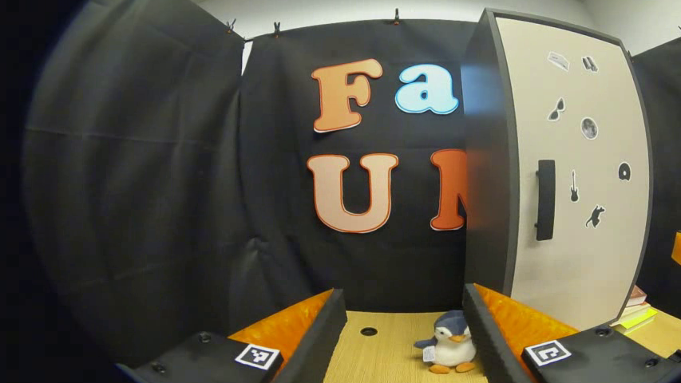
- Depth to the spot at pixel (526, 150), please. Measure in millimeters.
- 333 millimeters
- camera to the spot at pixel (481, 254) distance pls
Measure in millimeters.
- 535 millimeters
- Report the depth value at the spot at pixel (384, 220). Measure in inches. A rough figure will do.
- 35 inches
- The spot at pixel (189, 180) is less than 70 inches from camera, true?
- yes
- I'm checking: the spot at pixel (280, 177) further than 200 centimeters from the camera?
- no
